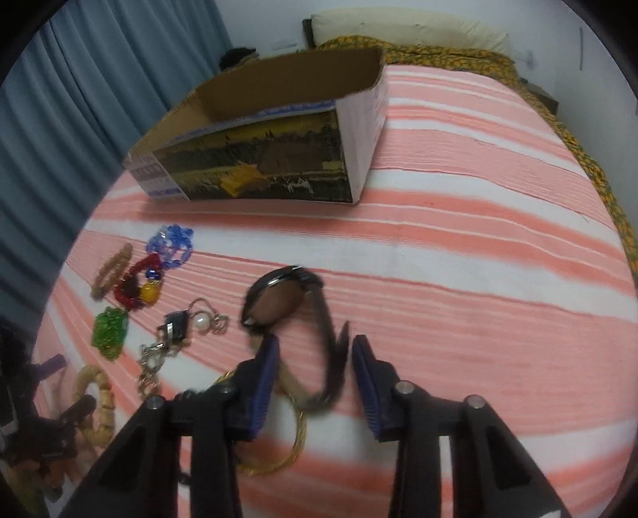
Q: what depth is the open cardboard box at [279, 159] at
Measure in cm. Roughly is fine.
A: Around 16 centimetres
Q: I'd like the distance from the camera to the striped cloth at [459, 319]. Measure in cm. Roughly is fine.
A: Around 12 centimetres
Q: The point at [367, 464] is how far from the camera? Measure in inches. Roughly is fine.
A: Around 4 inches
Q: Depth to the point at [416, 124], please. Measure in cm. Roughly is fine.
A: Around 23 centimetres
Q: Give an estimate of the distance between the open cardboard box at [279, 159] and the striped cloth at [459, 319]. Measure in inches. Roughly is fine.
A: Around 6 inches
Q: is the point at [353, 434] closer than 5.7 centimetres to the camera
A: Nope
